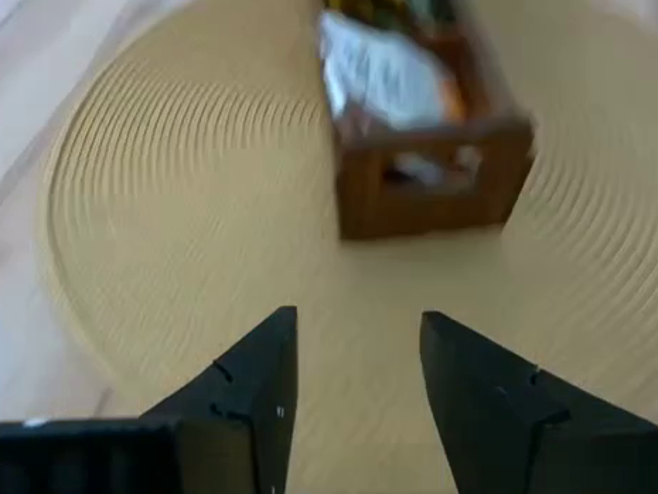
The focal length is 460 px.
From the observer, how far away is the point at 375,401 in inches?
7.26

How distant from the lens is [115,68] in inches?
12.13

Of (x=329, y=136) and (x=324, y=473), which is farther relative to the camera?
(x=329, y=136)

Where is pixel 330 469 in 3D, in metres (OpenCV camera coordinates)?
(0.000, 0.084, 0.172)

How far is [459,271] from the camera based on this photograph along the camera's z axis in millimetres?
214

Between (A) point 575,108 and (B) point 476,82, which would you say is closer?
(B) point 476,82

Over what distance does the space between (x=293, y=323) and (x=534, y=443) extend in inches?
2.00

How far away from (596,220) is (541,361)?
0.272 feet

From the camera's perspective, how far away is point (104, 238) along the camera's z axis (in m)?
0.23

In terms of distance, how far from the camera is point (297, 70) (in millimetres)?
296

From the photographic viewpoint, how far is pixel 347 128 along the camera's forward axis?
17.6cm

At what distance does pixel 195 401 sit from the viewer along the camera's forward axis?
0.205ft

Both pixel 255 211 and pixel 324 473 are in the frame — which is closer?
pixel 324 473

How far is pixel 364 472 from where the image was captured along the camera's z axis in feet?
0.56

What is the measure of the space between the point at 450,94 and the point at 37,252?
8.50 inches

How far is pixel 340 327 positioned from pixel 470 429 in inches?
4.90

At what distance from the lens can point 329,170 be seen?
0.817ft

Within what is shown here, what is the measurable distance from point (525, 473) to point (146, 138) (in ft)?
0.87

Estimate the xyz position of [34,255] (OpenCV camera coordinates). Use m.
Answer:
(-0.151, 0.004, 0.231)

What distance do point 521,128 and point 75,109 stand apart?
26.2 cm

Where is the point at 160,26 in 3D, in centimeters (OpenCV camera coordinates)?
(-12.3, -16.1, 33.2)
